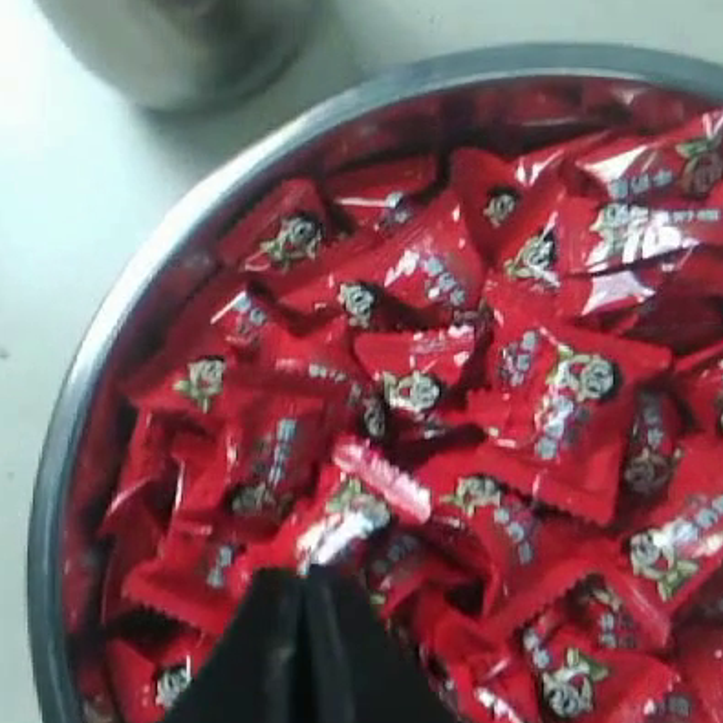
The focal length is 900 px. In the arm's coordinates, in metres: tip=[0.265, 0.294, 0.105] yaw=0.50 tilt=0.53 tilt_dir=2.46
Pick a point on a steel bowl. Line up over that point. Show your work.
Steel bowl: at (440, 103)
Going straight down, the gripper lands at: (379, 581)
Error right in the picture: about 0.014 m
Error up in the picture: about 0.115 m
Picture right, in the arm's axes = (cos(yaw), sin(yaw)) = (cos(0.50), sin(0.50)) = (0.878, 0.479)
Picture up, in the arm's axes = (-sin(yaw), cos(yaw)) = (-0.479, 0.878)
Move = error right * picture right + error up * picture up = 0.014 * (0.878, 0.479) + 0.115 * (-0.479, 0.878) = (-0.043, 0.108) m
Target = tip + move = (0.265, 0.294) + (-0.043, 0.108) = (0.222, 0.402) m
Distance to move = sqrt((-0.043)^2 + 0.108^2) = 0.116 m
Lined up before moving (within 0.02 m)? 0.116 >= 0.02, so no
